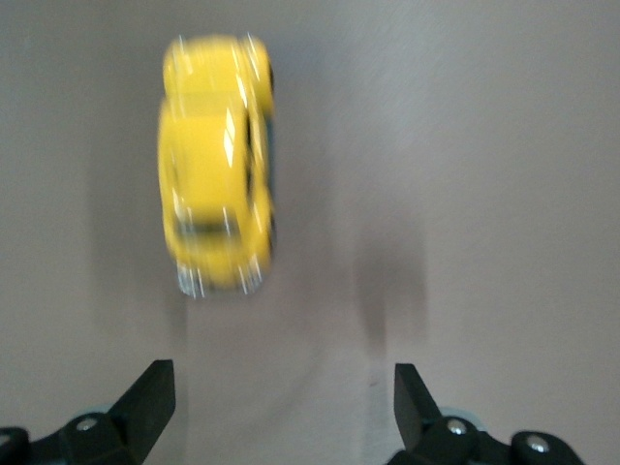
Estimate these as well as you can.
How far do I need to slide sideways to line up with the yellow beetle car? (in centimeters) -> I'd say 2.3cm to the left.
